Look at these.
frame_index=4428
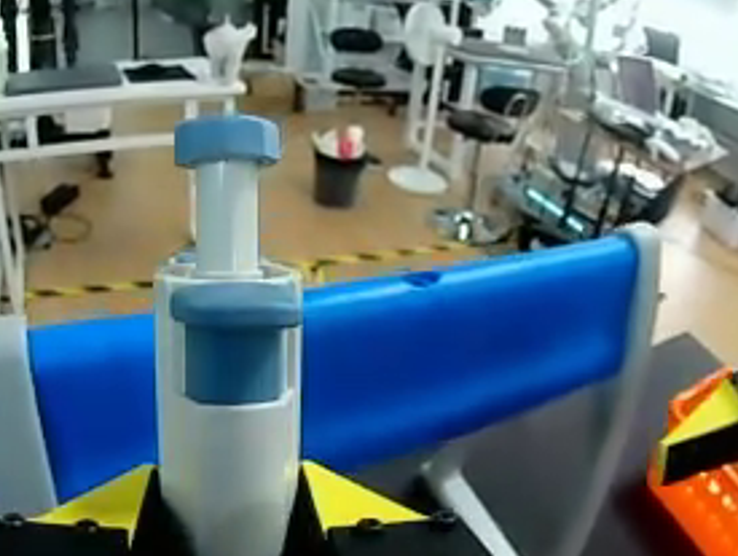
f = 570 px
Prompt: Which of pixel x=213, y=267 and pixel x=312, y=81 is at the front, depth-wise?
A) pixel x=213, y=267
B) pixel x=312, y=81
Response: A)

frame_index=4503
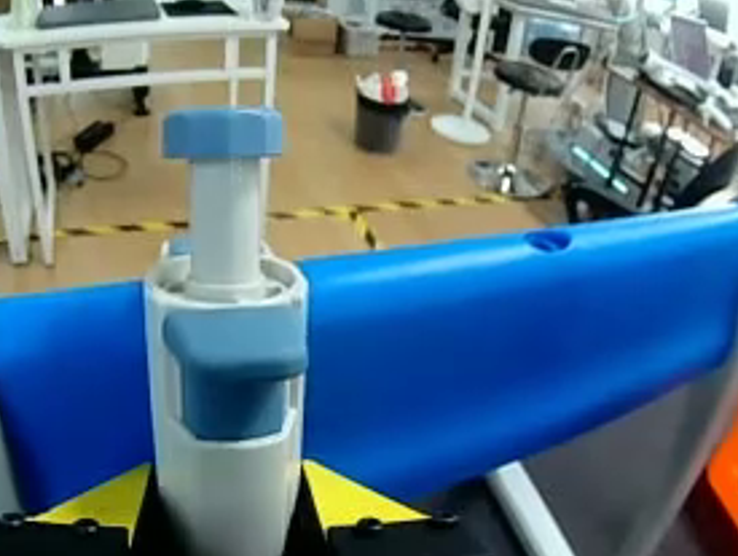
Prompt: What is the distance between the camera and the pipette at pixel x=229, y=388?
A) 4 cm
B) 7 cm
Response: B)

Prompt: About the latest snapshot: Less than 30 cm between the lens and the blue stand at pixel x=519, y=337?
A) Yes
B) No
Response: A)

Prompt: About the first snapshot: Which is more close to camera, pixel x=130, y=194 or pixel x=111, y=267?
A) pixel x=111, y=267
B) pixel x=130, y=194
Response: A)

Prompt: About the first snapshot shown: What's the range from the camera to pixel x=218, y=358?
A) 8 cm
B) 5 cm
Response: A)

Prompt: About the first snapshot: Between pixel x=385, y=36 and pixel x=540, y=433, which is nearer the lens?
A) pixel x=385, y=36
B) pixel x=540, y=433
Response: B)

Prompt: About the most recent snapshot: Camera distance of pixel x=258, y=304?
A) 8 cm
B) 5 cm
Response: A)

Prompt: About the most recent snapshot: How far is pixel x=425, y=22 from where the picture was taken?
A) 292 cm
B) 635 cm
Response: A)

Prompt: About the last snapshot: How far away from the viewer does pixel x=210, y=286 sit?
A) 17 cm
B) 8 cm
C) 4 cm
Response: B)

